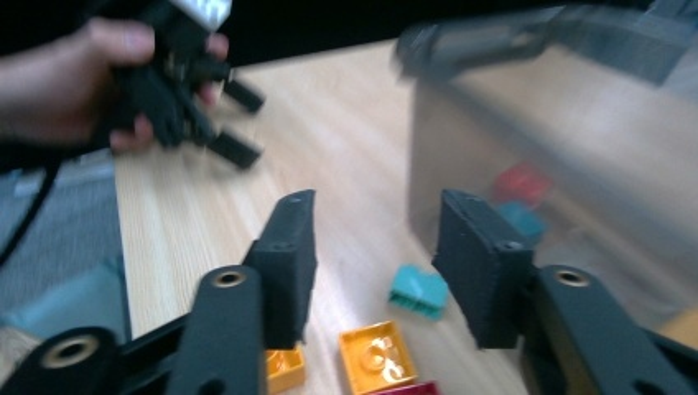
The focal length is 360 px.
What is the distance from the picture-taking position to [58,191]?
120.9 cm

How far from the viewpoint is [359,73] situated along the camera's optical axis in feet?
1.477

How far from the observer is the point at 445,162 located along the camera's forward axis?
0.182 meters

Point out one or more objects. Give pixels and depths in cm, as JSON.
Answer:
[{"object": "orange brick", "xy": [376, 356], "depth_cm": 18.3}]

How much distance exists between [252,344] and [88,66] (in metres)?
0.284

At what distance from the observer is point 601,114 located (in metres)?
0.239

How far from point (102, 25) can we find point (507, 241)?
0.293 metres

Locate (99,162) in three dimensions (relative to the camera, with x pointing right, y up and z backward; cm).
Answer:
(-92.9, 13.1, -132.9)

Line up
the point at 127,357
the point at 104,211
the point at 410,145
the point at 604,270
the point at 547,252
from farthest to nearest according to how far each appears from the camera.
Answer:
the point at 104,211
the point at 410,145
the point at 547,252
the point at 604,270
the point at 127,357

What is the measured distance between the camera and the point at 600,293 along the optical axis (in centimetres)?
6.2

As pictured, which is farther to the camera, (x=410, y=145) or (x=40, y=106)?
(x=40, y=106)

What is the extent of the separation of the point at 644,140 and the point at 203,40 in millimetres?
303

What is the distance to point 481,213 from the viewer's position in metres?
0.085

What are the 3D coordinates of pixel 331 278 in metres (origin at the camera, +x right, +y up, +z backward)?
(-0.010, -0.052, -0.228)

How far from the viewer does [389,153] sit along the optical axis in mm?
326

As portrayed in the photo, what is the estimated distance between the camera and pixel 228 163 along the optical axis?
1.023ft

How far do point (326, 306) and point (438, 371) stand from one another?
0.232ft

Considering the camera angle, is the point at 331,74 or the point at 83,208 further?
the point at 83,208
